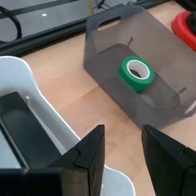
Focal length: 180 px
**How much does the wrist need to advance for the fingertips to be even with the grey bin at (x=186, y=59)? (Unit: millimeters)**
218 mm

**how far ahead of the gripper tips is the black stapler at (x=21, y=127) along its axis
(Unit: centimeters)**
6.2 cm

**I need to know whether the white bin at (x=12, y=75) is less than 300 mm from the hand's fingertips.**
yes

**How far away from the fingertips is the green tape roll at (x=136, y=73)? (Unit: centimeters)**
22.8 cm

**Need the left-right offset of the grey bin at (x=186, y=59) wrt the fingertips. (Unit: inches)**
right by 5.1 in

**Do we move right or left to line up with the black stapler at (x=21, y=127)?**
left

